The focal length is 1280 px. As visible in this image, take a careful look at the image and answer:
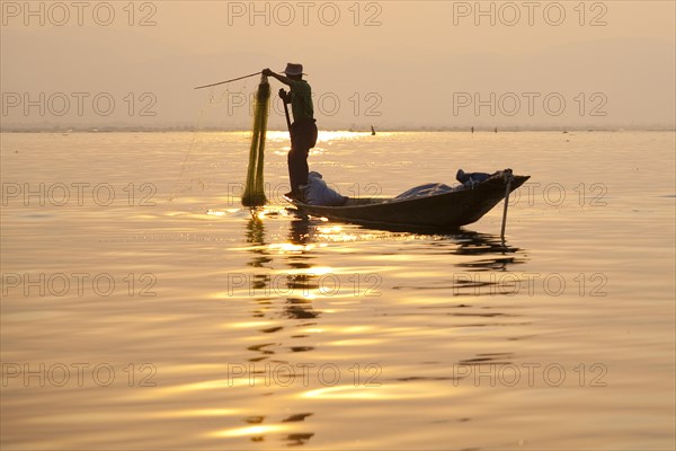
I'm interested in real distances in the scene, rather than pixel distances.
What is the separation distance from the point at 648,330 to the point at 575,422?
12.8 ft

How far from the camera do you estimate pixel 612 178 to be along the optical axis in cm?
4703

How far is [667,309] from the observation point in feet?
43.5

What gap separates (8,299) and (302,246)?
22.3 feet

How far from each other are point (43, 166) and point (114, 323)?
49207 millimetres

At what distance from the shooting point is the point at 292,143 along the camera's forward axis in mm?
26172

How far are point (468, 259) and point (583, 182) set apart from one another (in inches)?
1092

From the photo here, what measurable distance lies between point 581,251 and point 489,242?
174 cm

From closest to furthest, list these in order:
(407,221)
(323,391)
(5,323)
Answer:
(323,391) < (5,323) < (407,221)

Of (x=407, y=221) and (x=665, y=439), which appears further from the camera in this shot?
(x=407, y=221)

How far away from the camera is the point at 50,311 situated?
43.2 feet

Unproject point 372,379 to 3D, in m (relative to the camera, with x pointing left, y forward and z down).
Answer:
(-0.26, 9.52, 1.15)

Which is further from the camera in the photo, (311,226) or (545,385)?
(311,226)

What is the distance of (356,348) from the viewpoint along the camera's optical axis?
35.6ft

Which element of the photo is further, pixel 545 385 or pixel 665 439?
pixel 545 385

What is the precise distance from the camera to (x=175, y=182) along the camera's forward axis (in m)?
45.5

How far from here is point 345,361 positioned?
10234 mm

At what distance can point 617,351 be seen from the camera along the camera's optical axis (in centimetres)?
1084

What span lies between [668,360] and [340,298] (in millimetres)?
4562

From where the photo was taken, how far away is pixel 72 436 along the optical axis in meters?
7.85

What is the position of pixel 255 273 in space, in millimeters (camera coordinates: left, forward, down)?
(1063, 16406, 615)

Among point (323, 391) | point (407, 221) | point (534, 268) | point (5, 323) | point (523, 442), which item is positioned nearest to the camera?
point (523, 442)

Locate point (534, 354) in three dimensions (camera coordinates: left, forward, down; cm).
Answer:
(-163, 1057, 107)
